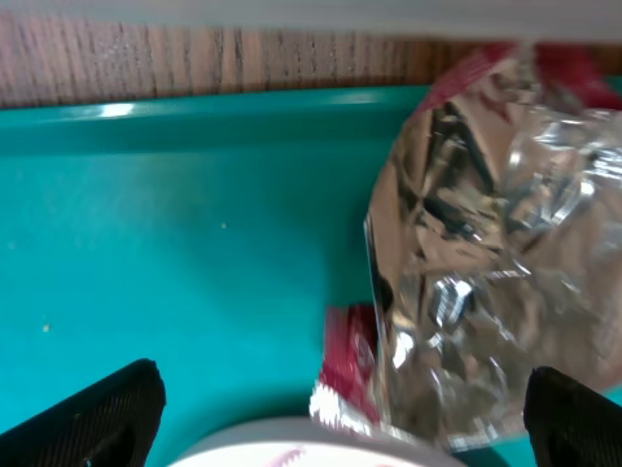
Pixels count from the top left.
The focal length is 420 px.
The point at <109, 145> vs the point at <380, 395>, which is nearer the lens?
the point at <380, 395>
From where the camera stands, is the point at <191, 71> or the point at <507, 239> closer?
the point at <507, 239>
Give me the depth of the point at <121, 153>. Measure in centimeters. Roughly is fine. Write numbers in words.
fourteen centimetres
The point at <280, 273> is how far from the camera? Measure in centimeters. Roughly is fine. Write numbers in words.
fifteen centimetres
